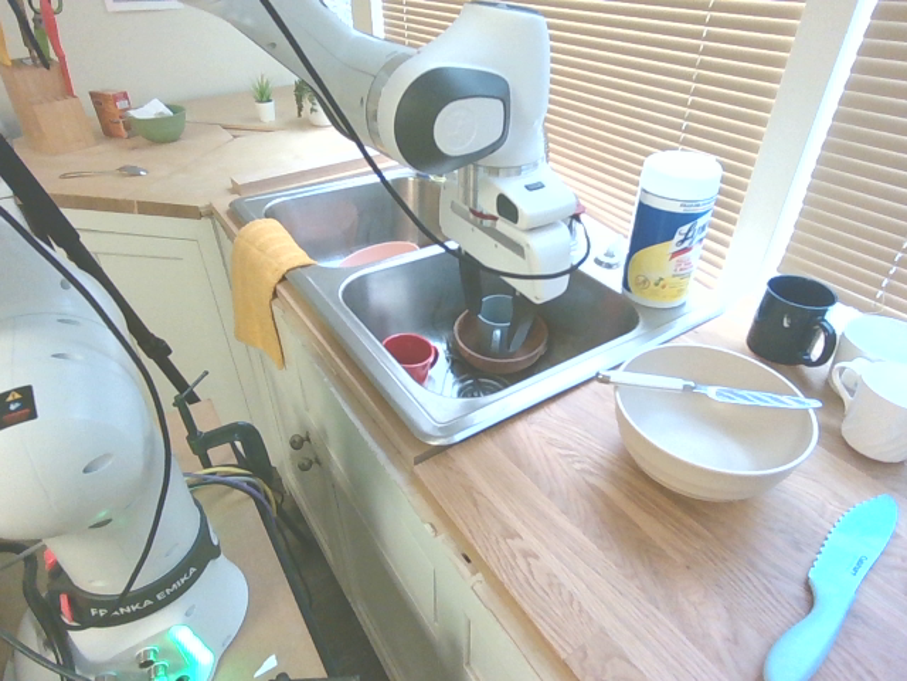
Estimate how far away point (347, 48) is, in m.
0.49
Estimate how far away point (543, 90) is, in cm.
49.7
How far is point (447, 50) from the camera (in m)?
0.44
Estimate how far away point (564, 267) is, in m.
0.55
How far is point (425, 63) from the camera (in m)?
0.44
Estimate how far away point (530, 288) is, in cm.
56.1
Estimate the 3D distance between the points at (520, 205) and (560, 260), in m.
0.07
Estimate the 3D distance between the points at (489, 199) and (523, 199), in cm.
3.8
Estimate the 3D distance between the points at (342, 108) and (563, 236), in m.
0.23
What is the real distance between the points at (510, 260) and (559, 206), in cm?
8.1
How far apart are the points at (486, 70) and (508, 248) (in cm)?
17.7
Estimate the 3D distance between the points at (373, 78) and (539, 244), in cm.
20.3
